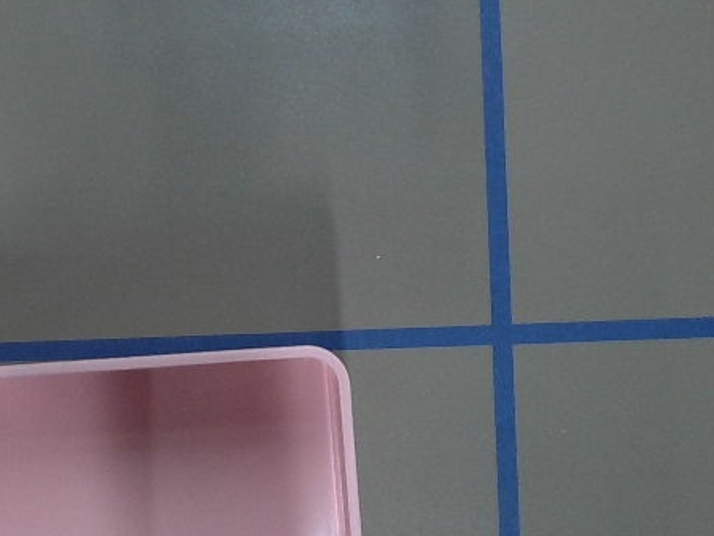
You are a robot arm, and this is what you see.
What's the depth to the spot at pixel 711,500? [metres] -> roughly 0.379 m
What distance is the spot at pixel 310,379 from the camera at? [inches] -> roughly 14.7 in
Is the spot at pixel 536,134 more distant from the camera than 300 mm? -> yep
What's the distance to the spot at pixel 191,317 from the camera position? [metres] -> roughly 0.374 m
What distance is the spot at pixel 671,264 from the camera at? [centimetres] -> roughly 38.0 cm
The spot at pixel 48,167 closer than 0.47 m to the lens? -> yep
